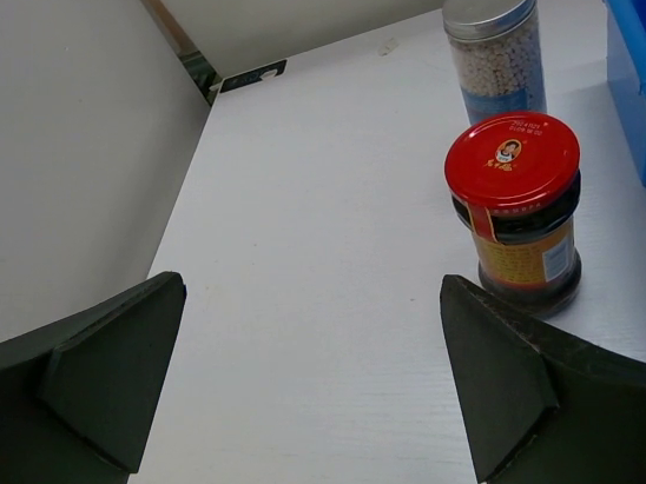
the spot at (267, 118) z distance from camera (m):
0.595
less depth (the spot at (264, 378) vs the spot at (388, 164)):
spot at (264, 378)
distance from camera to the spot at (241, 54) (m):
0.689
